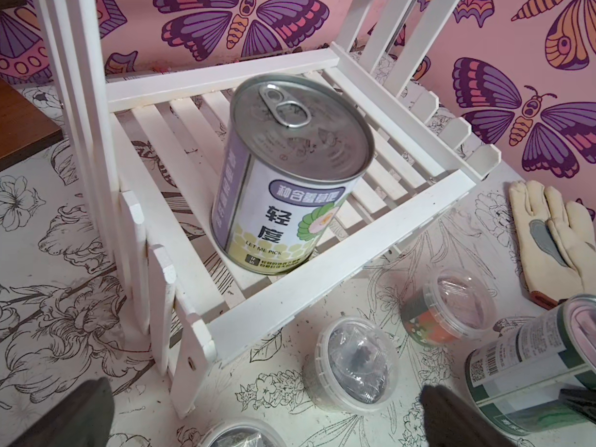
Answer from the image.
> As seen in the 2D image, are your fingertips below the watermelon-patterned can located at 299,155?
yes
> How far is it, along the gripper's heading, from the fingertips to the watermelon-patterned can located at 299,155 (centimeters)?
8.4
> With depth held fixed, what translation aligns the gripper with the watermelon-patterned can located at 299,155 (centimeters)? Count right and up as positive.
(1.5, 4.3)
